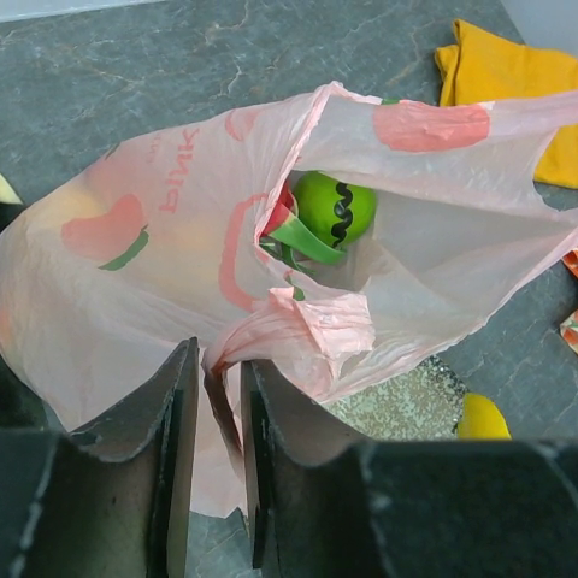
The remaining forward travel before the fingers are even with the bag at column 431, row 283 is 15.9 centimeters.
The gap from the gripper tips to the green ball at column 335, row 210 is around 32.0 centimeters.
